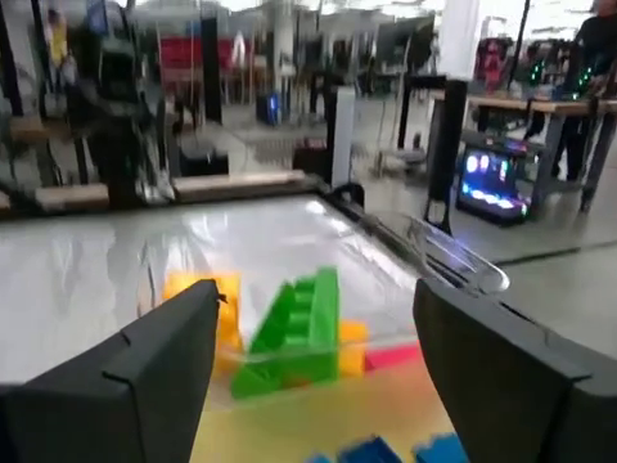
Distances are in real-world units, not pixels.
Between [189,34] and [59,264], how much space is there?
366.8cm

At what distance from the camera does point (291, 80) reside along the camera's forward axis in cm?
437.9

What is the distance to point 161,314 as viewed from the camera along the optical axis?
0.080 meters

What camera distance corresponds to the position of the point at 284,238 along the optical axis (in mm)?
639

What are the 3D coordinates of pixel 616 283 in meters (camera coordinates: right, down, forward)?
(1.966, 0.334, 2.830)

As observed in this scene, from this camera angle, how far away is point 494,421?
0.252 feet

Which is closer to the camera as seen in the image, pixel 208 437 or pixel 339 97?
pixel 208 437

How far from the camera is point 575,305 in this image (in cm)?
253.5

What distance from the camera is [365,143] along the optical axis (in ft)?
15.676

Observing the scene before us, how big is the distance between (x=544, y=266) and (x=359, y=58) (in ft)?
9.019

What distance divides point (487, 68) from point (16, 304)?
4483 mm

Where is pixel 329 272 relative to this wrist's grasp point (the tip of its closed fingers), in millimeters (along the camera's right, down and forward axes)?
(18, 19, 285)

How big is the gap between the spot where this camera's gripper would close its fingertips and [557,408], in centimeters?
5.9

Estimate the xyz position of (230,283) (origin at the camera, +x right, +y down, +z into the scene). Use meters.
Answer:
(-0.069, 0.046, 0.364)

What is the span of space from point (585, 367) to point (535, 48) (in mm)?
4610

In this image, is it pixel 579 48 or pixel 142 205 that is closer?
pixel 142 205

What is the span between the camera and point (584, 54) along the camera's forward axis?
12.132 ft

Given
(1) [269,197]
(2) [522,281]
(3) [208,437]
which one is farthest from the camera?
(2) [522,281]

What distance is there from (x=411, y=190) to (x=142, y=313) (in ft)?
13.010

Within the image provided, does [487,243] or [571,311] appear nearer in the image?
[571,311]

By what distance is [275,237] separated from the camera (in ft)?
2.111

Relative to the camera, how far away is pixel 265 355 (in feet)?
0.999

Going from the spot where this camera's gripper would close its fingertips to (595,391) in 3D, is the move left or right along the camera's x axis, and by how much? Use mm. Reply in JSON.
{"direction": "right", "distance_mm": 37}

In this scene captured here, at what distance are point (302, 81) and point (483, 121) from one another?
1.839m

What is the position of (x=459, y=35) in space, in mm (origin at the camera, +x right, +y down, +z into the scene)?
(1447, -1898, 4145)

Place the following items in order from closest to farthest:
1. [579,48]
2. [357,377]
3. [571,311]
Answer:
1. [357,377]
2. [571,311]
3. [579,48]

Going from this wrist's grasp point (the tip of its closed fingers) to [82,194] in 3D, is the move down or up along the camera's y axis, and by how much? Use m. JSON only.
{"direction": "up", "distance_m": 0.087}
